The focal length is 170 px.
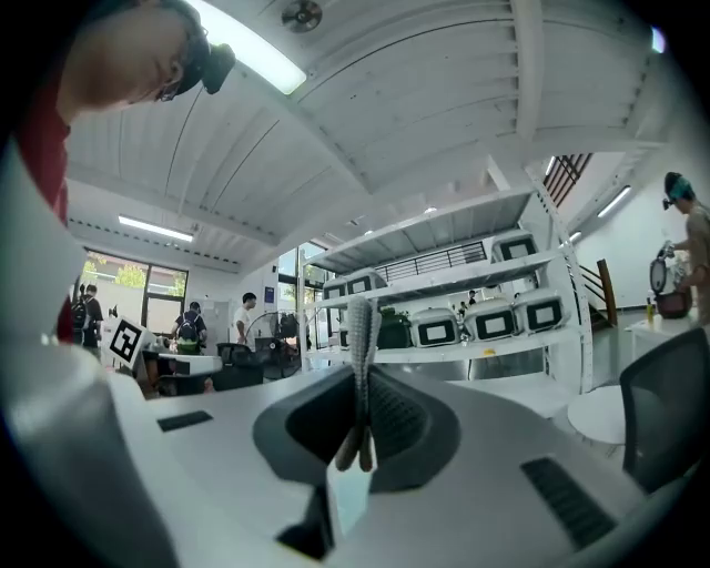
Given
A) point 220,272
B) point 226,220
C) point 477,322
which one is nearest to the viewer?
point 477,322

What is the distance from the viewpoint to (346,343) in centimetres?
134.9

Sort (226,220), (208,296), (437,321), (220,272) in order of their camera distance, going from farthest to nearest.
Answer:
(220,272)
(208,296)
(226,220)
(437,321)

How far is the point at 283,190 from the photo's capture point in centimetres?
188.3

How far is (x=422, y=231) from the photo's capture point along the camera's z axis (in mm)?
1219

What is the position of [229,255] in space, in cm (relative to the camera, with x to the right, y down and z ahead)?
(-316.4, -62.2, 335.0)

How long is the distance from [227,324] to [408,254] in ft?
12.59

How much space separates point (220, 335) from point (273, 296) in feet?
6.33

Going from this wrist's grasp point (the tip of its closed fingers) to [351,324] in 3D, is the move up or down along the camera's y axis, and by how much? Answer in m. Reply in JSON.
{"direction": "up", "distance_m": 0.026}

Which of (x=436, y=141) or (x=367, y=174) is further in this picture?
(x=367, y=174)

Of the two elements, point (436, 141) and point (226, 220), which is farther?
point (226, 220)

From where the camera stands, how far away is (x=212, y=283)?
3187 millimetres

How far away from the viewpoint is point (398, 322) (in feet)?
3.97

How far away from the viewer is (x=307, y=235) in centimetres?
252.6

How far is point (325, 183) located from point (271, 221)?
1.21 meters

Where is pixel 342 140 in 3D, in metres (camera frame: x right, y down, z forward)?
(-0.190, -1.396, 1.350)

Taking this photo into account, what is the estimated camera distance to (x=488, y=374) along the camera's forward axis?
6.435 ft

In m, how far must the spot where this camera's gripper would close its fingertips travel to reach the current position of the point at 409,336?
1.17

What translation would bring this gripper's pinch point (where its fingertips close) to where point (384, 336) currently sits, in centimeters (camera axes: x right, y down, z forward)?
(18.1, 36.6, 112.0)

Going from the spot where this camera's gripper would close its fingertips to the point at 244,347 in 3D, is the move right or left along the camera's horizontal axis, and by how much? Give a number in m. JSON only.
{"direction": "left", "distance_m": 0.914}

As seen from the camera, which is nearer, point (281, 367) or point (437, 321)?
point (437, 321)

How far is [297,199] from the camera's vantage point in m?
2.09

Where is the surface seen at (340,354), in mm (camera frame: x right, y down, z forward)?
(-158, 538, 1167)

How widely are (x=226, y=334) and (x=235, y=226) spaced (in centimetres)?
229.7

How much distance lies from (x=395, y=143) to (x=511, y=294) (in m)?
4.66

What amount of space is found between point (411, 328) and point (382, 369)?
1.15 metres

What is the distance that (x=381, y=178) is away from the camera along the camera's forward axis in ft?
6.19
